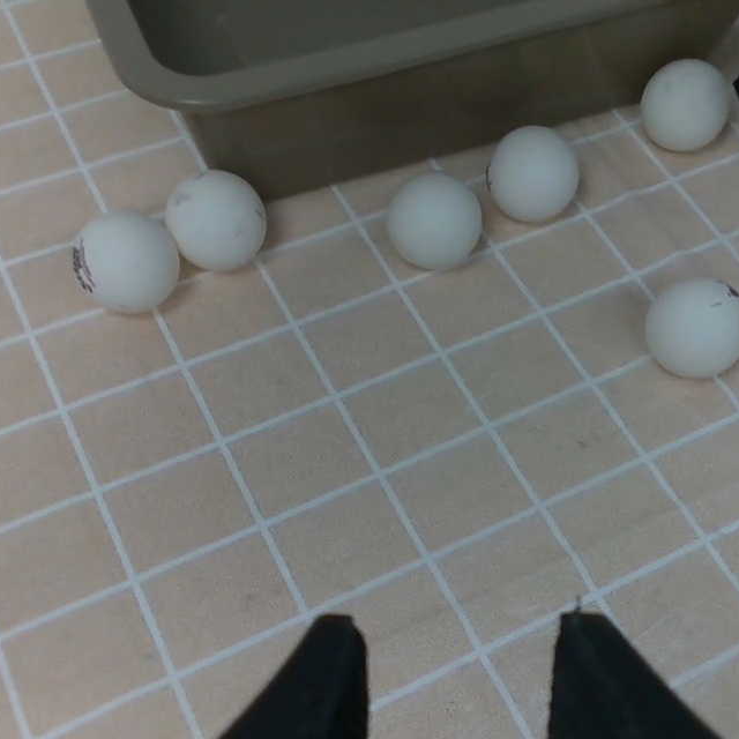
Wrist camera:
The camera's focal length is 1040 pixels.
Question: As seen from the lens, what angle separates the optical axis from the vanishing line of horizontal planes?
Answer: 55°

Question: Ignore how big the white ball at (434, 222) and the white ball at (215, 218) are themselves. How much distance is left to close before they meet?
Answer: 48 mm

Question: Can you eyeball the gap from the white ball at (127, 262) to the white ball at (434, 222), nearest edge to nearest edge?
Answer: 84 mm

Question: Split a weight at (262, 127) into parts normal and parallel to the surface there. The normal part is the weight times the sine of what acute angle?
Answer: 16°

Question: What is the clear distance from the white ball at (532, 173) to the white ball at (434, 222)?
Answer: 17 mm

